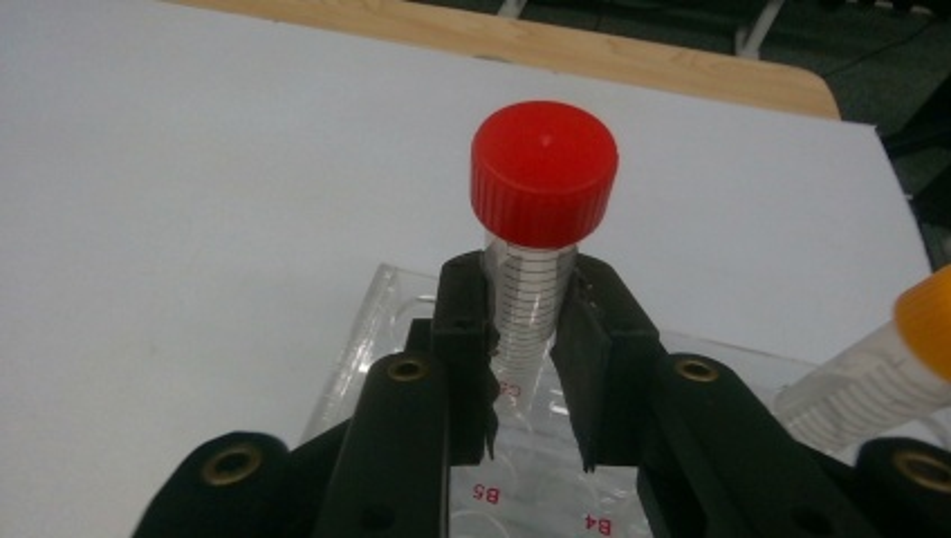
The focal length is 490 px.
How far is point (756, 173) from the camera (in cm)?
26.9
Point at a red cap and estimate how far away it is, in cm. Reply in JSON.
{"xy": [543, 144], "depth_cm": 5.6}
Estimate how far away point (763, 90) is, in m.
0.354
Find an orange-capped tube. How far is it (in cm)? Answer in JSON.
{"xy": [880, 386], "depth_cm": 9.1}
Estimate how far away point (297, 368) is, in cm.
19.2
